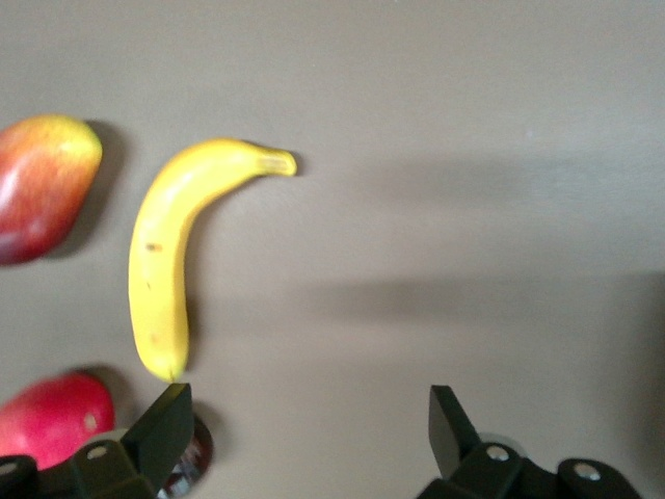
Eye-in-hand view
If I draw an arrow from the gripper to the whole banana, does it point left or right? left
If a robot told to pick up whichever of the mango or the whole banana is on the left grabbed the wrong one, which did it grab? the whole banana
If a spotlight sweeping sideways lit the mango first and then the dark fruit at column 193, row 456, which way was it moving, right or left? right
